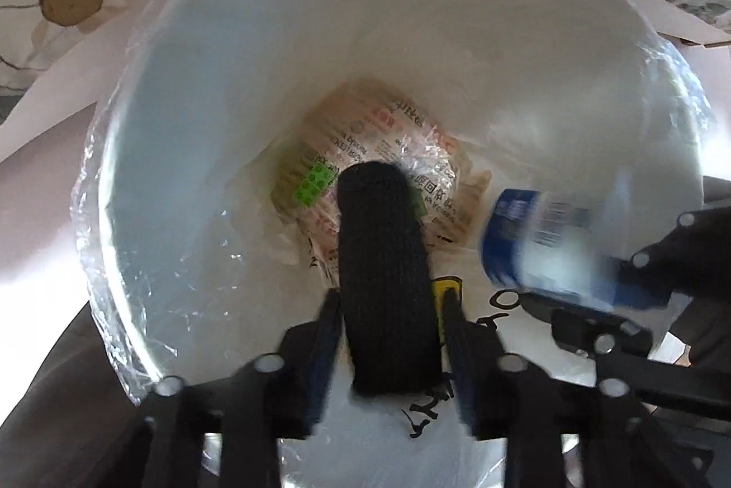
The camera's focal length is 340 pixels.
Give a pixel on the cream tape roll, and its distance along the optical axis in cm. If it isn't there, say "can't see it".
can't see it
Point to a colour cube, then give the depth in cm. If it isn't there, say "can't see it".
can't see it
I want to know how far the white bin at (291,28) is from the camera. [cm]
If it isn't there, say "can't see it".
11.7 centimetres.
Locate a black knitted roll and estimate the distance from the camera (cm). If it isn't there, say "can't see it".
(386,280), 9.6 centimetres
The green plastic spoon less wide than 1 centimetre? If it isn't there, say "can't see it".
can't see it
